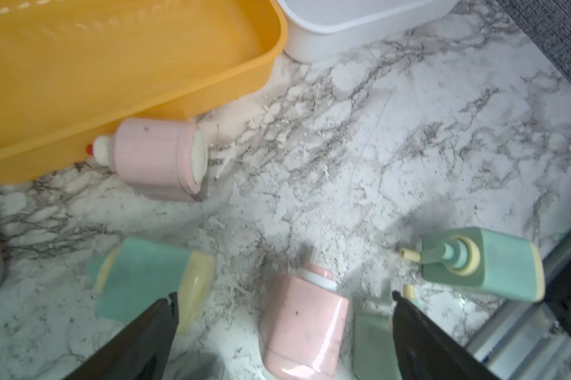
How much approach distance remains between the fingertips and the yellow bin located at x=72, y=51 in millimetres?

246

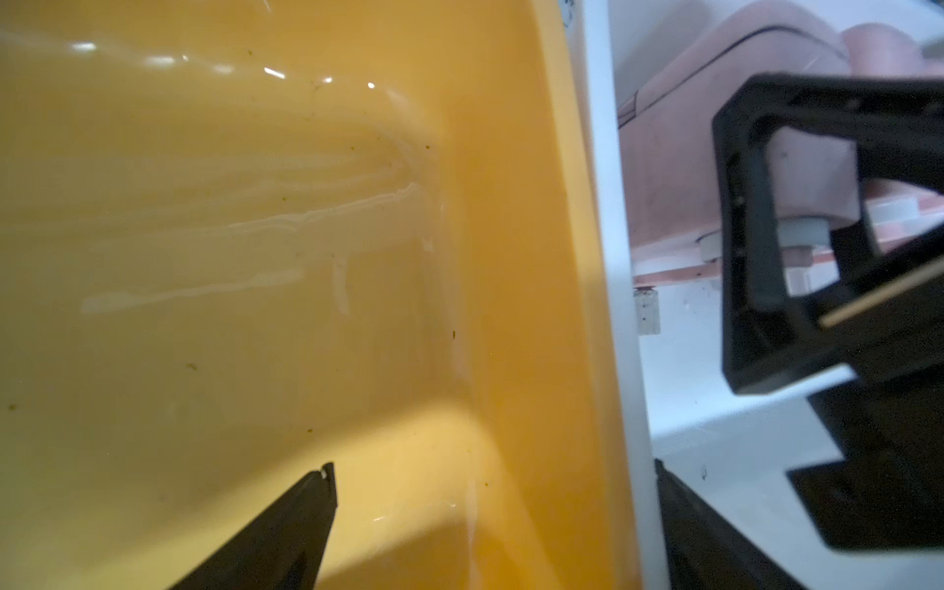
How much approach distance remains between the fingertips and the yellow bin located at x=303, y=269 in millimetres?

43

